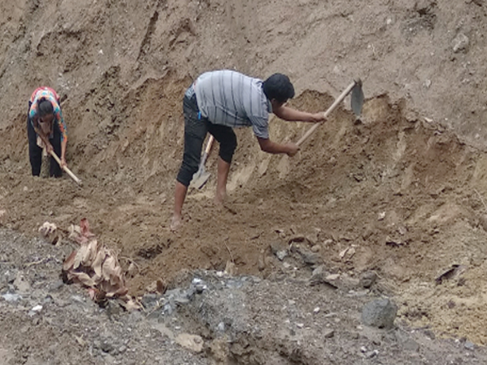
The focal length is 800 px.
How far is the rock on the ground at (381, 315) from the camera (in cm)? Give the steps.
Endpoints: (361, 313), (397, 313)
Real span ≈ 18.3 cm
Apparent span = 397 − 361 = 36 px
Distance = focal length × real span / apparent span = 800 × 18.3 / 36 = 406.7 cm
